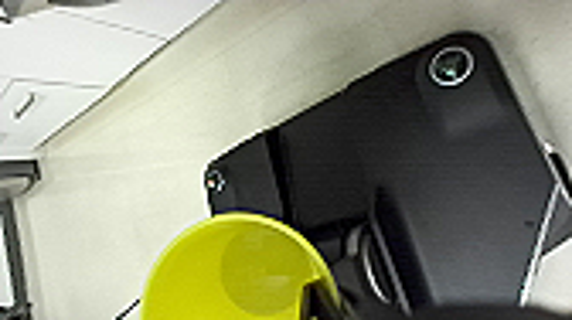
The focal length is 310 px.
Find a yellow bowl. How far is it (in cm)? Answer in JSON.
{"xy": [236, 267], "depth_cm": 17.8}
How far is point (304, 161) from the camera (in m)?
0.65
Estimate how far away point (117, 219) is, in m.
1.66
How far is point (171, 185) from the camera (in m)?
1.34
